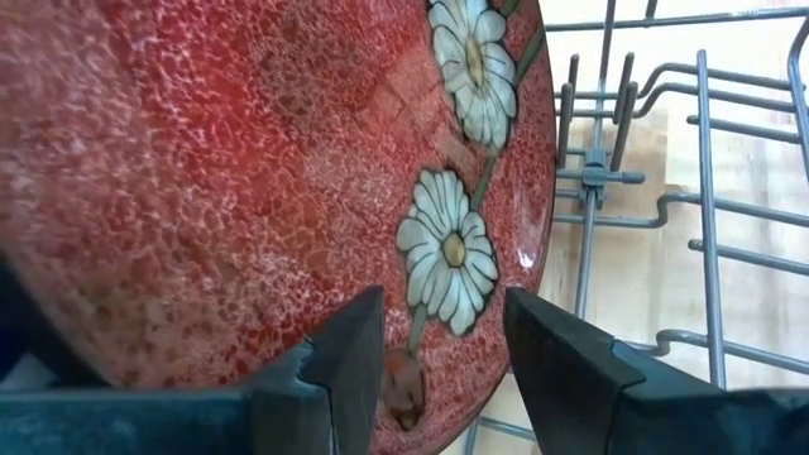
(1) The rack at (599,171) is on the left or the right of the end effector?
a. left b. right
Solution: b.
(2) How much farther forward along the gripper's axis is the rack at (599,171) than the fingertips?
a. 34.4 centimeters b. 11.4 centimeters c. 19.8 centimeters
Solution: b.
